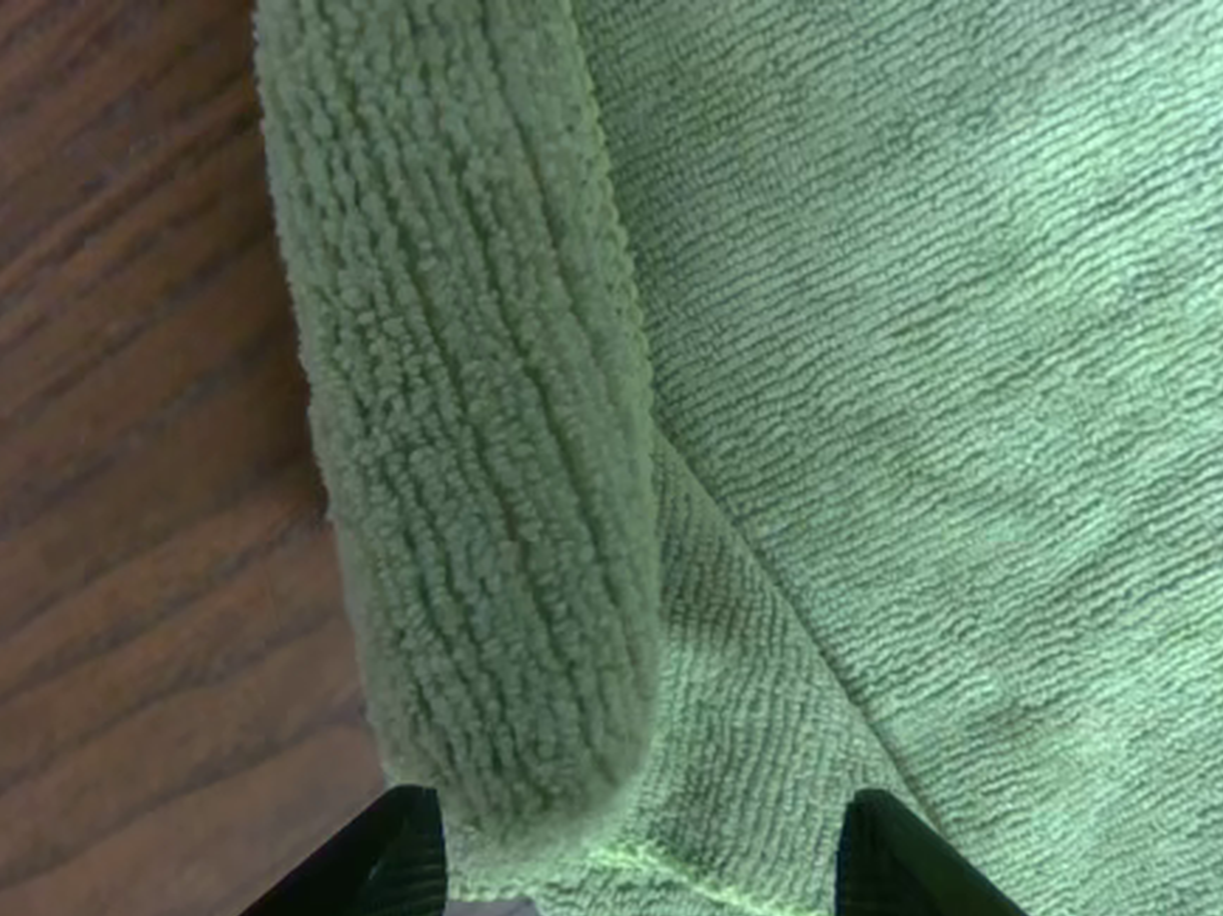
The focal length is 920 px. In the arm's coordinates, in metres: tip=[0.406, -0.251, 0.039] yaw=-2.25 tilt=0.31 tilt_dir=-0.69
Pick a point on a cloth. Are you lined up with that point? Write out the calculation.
Cloth: pixel (917, 348)
Spot straight below the gripper: (626, 703)
Gap right in the picture ≈ 0.040 m
Gap up in the picture ≈ 0.052 m
Picture right, in the arm's axes = (cos(yaw), sin(yaw)) = (cos(-2.25), sin(-2.25)) = (-0.628, -0.778)
Picture up, in the arm's axes = (-sin(yaw), cos(yaw)) = (0.778, -0.628)
Move = gap right × picture right + gap up × picture up = 0.040 × (-0.628, -0.778) + 0.052 × (0.778, -0.628) = (0.015, -0.064) m
New position = tip + move = (0.406, -0.251) + (0.015, -0.064) = (0.421, -0.315) m
Distance to move = √(0.015² + (-0.064)²) = 0.066 m
Lined up (within 0.02 m)? 0.066 ≥ 0.02, so no
